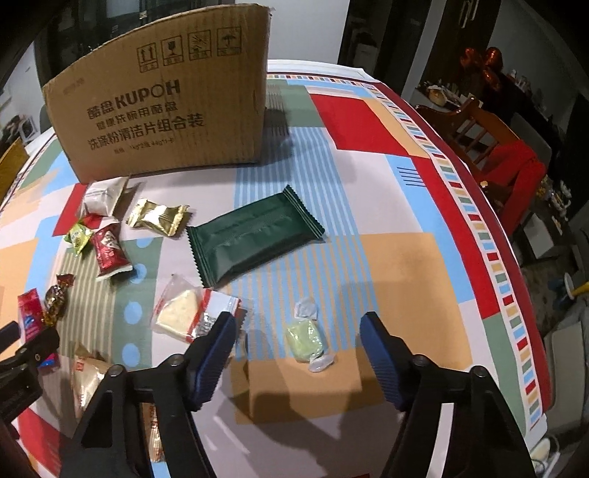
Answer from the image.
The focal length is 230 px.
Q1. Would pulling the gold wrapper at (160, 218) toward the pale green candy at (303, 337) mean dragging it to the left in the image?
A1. No

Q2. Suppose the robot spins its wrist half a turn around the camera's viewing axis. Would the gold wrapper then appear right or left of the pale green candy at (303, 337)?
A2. Right

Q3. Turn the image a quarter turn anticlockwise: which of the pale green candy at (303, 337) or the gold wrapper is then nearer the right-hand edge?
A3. The pale green candy

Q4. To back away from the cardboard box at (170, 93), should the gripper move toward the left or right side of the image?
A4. Right

